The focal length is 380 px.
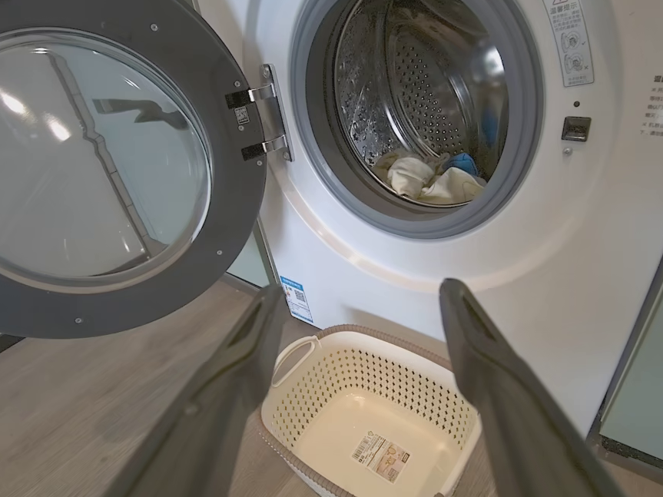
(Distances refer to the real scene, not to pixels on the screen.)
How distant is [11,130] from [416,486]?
2.110ft

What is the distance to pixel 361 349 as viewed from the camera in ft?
2.011

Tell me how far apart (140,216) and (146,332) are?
0.524 meters

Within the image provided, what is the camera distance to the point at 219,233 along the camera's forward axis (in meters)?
0.549

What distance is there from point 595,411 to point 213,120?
60.2 cm

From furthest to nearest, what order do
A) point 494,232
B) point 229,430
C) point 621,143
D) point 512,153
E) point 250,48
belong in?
1. point 250,48
2. point 494,232
3. point 512,153
4. point 621,143
5. point 229,430

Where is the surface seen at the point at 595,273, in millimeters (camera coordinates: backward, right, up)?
(-348, 260, -25)

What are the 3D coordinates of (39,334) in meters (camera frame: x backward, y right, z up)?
(-0.479, -0.355, -0.105)

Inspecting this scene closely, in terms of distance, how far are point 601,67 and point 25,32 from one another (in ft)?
1.672

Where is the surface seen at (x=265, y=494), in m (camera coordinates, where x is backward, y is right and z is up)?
(-0.557, -0.096, -0.359)

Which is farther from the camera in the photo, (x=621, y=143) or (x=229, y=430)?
(x=621, y=143)

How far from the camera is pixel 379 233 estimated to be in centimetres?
53.7

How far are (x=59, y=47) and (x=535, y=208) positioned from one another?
1.641ft

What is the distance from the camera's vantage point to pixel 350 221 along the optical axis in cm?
56.3

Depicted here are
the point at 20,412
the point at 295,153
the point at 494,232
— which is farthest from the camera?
the point at 20,412

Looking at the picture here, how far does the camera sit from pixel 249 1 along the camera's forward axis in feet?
1.468

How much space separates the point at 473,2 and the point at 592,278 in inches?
11.09

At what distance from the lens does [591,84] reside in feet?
0.922

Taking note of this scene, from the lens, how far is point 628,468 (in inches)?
19.10

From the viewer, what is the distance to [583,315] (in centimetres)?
38.1

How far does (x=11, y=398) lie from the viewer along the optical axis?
2.702ft

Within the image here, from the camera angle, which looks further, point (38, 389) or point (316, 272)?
point (38, 389)

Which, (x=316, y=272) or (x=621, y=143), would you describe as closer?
(x=621, y=143)
